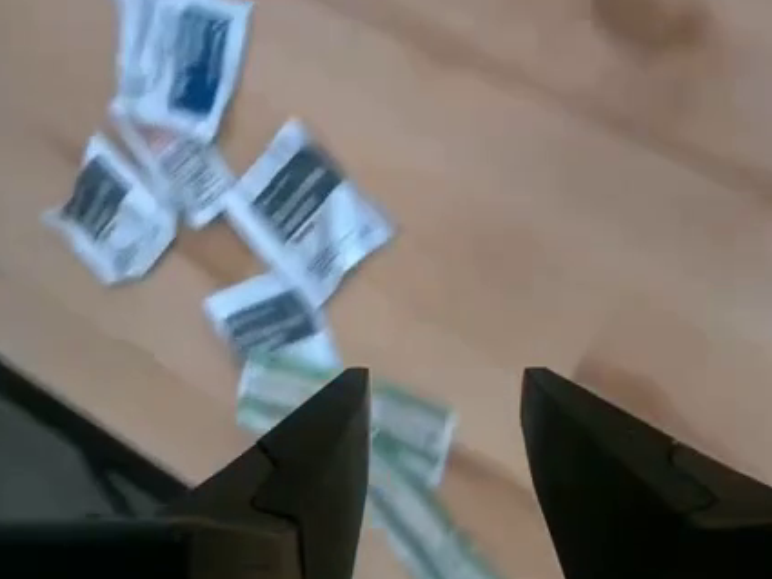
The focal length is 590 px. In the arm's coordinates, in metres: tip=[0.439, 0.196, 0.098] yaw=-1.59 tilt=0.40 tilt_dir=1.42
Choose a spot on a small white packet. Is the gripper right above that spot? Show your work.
Small white packet: pixel (300, 213)
Where the gripper would land: (545, 259)
Gap right in the picture ~ -0.089 m
Gap up in the picture ~ 0.011 m
Picture right, in the arm's axes = (cos(yaw), sin(yaw)) = (cos(-1.59), sin(-1.59)) = (-0.019, -1.000)
Picture up, in the arm's axes = (-sin(yaw), cos(yaw)) = (1.000, -0.019)
Move = gap right * picture right + gap up * picture up = -0.089 * (-0.019, -1.000) + 0.011 * (1.000, -0.019) = (0.013, 0.089) m
New position = tip + move = (0.439, 0.196) + (0.013, 0.089) = (0.452, 0.285) m
Length of the move = sqrt(0.013**2 + 0.089**2) = 0.090 m
Lined up (within 0.02 m)? 0.090 >= 0.02, so no
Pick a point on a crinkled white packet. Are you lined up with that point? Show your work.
Crinkled white packet: pixel (195, 26)
Where the gripper would land: (545, 259)
Gap right in the picture ~ -0.130 m
Gap up in the picture ~ 0.078 m
Picture right, in the arm's axes = (cos(yaw), sin(yaw)) = (cos(-1.59), sin(-1.59)) = (-0.019, -1.000)
Picture up, in the arm's axes = (-sin(yaw), cos(yaw)) = (1.000, -0.019)
Move = gap right * picture right + gap up * picture up = -0.130 * (-0.019, -1.000) + 0.078 * (1.000, -0.019) = (0.080, 0.129) m
New position = tip + move = (0.439, 0.196) + (0.080, 0.129) = (0.519, 0.325) m
Length of the move = sqrt(0.080**2 + 0.129**2) = 0.152 m
Lined up (within 0.02 m)? 0.152 >= 0.02, so no
